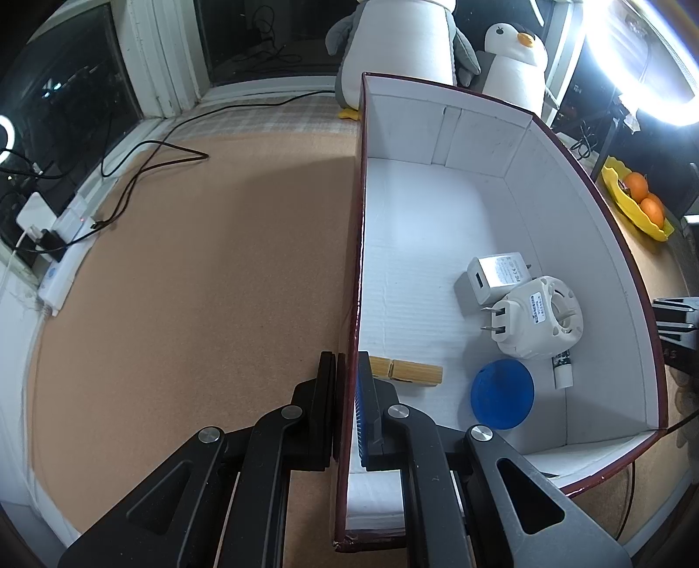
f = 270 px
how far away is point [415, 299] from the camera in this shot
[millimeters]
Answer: Roughly 197 mm
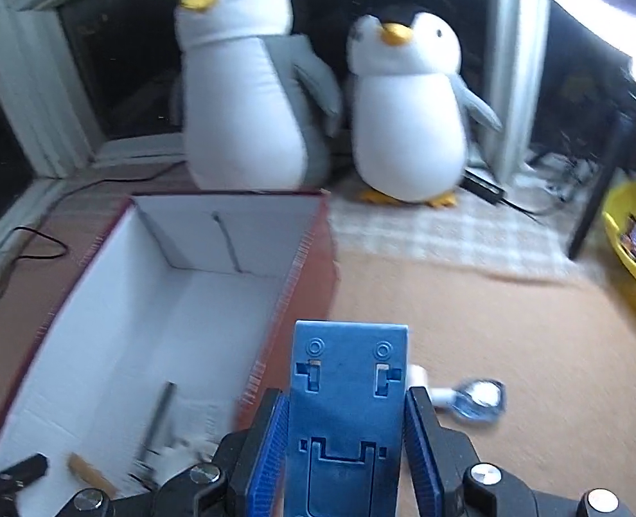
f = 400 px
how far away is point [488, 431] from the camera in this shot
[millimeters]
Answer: Roughly 254 mm
